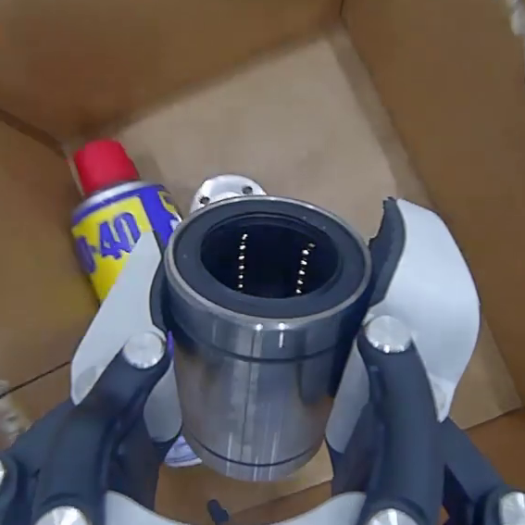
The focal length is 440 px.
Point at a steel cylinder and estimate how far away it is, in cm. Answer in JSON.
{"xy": [263, 367], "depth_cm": 9.7}
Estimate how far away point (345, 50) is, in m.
0.29
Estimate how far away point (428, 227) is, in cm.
10.3
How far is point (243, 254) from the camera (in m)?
0.13
